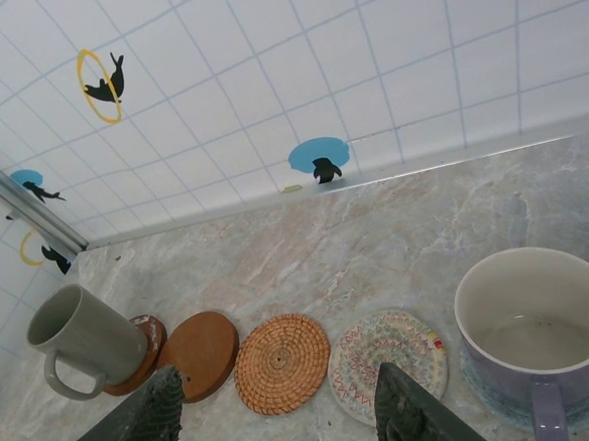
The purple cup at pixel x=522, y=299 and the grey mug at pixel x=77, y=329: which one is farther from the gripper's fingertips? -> the grey mug
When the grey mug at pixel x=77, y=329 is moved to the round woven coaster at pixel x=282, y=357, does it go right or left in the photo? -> right
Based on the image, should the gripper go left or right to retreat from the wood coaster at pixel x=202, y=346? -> right
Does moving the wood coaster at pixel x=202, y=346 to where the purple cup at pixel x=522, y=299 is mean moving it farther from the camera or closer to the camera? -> closer
